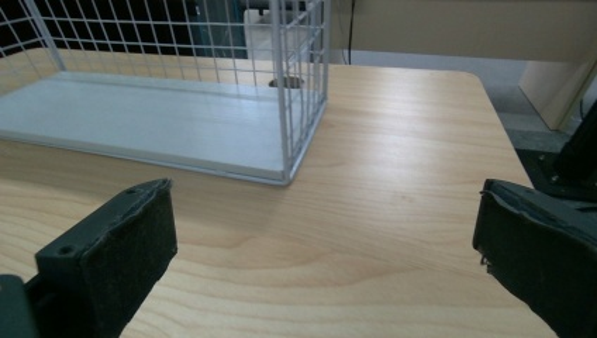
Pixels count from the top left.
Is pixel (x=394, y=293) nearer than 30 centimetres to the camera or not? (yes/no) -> yes
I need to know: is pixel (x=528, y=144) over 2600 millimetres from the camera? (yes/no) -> no
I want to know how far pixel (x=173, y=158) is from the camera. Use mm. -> The estimated depth of pixel (x=173, y=158) from the camera is 264 millimetres.
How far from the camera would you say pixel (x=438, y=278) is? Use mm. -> The camera sees pixel (x=438, y=278) at a depth of 182 millimetres.
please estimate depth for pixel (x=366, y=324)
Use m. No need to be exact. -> The distance between the lens and pixel (x=366, y=324) is 0.16 metres.
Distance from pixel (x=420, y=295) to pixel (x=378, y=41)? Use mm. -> The Euclidean distance from pixel (x=378, y=41) to pixel (x=420, y=295) measures 1501 millimetres.
